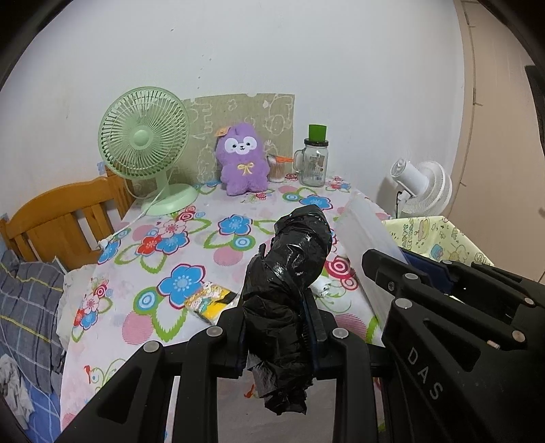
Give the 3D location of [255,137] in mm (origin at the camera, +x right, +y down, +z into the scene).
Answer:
(-56, -294, 562)

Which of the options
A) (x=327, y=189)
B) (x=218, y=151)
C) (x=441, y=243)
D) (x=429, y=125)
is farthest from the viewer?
(x=429, y=125)

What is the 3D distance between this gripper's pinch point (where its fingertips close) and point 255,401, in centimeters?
14.7

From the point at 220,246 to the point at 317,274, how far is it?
0.995 ft

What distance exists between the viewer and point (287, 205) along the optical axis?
0.513 metres

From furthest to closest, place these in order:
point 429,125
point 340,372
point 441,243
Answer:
point 429,125 → point 441,243 → point 340,372

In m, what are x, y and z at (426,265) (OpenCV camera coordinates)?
(0.091, 0.017, 0.100)

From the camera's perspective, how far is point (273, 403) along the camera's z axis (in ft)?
0.236

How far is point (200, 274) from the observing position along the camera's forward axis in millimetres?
325

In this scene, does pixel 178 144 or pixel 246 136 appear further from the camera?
pixel 246 136

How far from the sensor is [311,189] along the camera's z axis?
0.597m

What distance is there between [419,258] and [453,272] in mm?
25

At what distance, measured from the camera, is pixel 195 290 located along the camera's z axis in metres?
0.298

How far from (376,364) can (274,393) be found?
4.4 centimetres

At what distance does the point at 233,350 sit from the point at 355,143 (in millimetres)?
832

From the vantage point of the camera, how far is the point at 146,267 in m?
0.330

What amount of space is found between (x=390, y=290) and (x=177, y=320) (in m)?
0.265

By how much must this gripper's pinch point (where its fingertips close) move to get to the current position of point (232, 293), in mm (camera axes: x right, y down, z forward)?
(-51, 33, 117)

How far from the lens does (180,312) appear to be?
0.262 metres

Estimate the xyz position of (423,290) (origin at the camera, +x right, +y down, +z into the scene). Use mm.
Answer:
(62, 22, 70)

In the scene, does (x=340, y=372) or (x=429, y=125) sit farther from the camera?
(x=429, y=125)

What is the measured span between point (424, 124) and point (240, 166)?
2.998 ft

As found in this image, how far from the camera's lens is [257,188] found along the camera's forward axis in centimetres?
56.8

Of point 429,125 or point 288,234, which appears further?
point 429,125

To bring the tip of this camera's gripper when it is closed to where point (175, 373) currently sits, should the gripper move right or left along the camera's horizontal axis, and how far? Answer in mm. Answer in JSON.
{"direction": "left", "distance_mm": 38}

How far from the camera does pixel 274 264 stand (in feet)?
0.304

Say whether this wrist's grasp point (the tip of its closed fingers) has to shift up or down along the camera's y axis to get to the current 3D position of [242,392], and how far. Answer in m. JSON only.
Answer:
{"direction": "down", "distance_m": 0.133}
